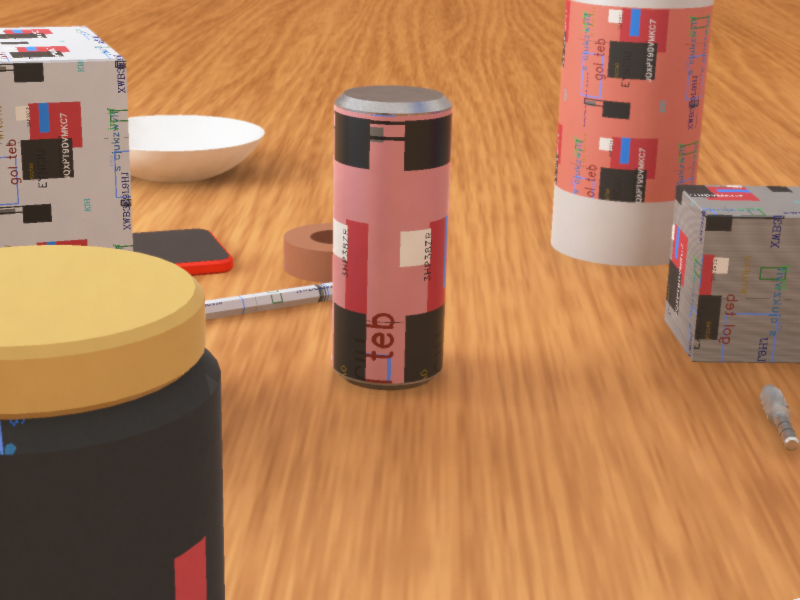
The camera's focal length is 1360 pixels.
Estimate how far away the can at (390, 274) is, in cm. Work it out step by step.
Physical span: about 13.9 cm
Opposite edges: (389, 389), (393, 85)
Apparent span = sqrt((393 - 389)^2 + (389 - 85)^2) = 304 px
Distance from the camera = focal length * physical span / apparent span = 1360 * 13.9 / 304 = 62.2 cm
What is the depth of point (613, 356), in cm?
68.0
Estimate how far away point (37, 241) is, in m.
0.511
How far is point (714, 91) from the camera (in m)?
1.462
